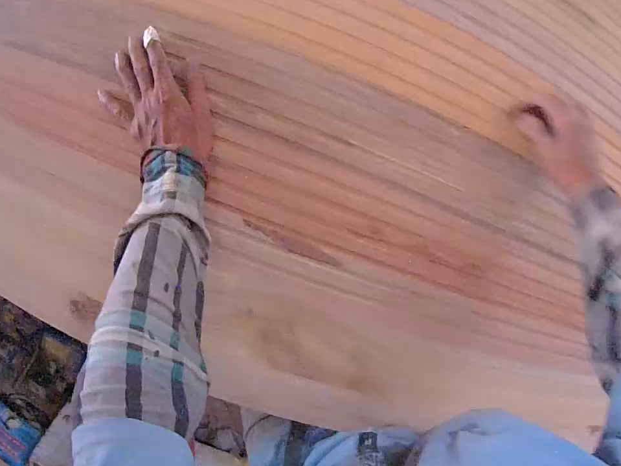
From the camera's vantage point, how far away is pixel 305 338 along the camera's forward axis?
18.96 inches

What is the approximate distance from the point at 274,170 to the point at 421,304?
0.239 m

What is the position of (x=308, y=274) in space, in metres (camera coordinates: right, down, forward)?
(-0.003, 0.049, 0.464)

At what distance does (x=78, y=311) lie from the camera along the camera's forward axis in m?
0.457

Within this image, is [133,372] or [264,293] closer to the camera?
[133,372]

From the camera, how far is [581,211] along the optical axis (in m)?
0.360

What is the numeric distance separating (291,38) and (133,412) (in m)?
0.391

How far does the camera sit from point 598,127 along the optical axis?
16.68 inches

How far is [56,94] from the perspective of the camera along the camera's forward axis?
403mm

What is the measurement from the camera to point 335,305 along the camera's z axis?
47.2 centimetres

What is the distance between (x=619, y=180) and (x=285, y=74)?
0.481 meters

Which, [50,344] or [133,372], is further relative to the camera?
[50,344]

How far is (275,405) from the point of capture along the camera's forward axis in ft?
1.652

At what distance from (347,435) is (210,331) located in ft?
0.741

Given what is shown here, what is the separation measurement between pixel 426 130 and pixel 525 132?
0.132 m

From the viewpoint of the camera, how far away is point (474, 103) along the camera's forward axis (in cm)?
42.6

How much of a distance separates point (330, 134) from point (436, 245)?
182 mm

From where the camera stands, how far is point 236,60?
407mm

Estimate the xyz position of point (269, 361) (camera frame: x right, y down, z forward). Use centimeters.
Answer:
(-5.5, 16.3, 49.0)

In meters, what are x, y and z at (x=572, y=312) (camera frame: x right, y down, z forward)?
(0.374, 0.121, 0.480)
